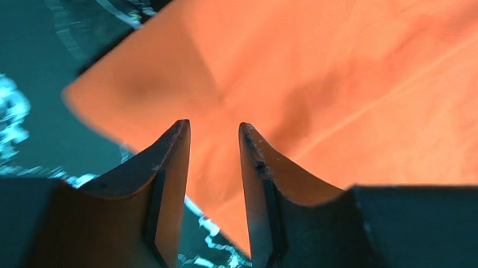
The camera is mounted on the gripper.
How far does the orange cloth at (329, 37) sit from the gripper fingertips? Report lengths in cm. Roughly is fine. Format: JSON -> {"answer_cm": 8}
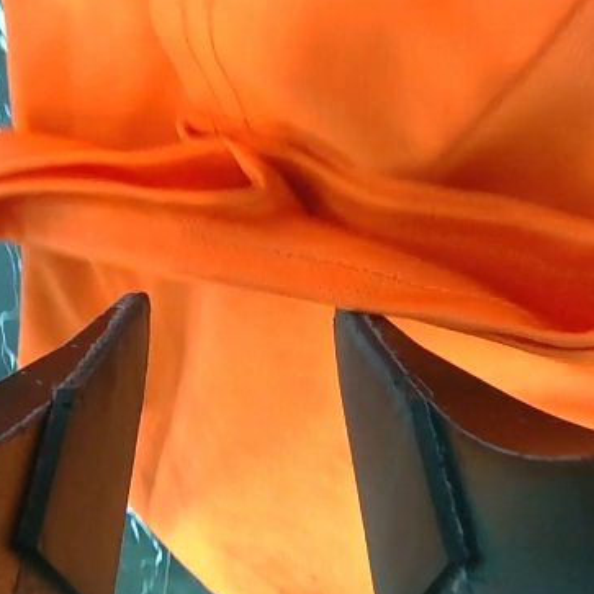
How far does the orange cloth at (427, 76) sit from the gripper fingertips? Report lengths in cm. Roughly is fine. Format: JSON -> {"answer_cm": 7}
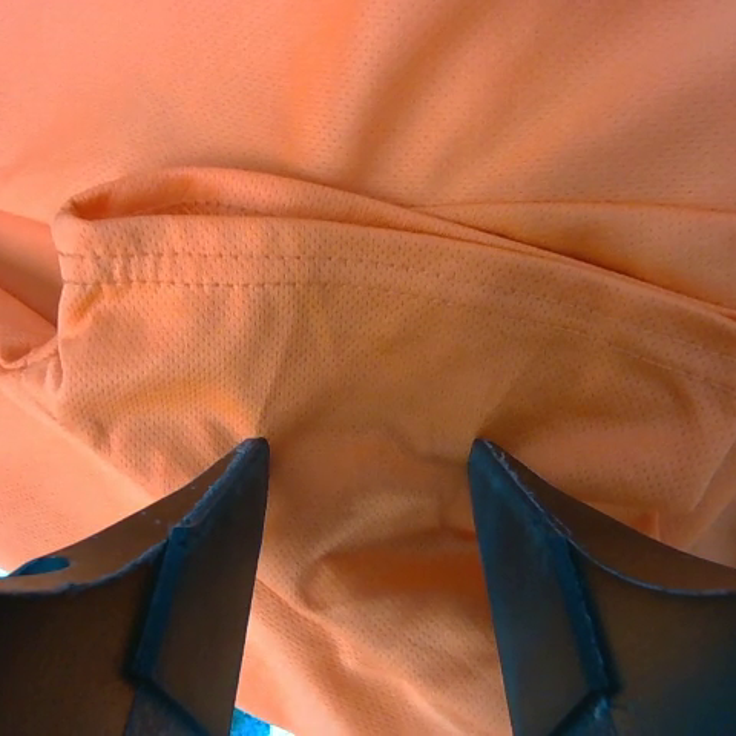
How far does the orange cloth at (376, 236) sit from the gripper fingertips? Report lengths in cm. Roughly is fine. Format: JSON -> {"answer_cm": 5}
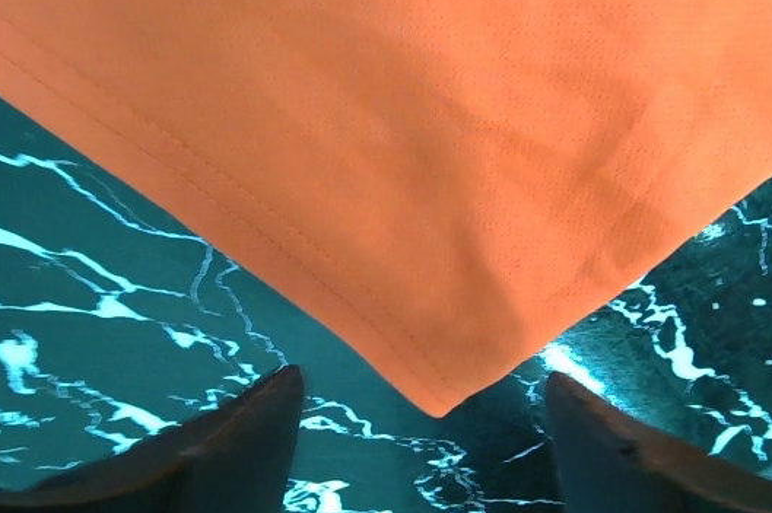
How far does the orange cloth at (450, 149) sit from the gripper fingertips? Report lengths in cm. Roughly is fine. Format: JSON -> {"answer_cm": 6}
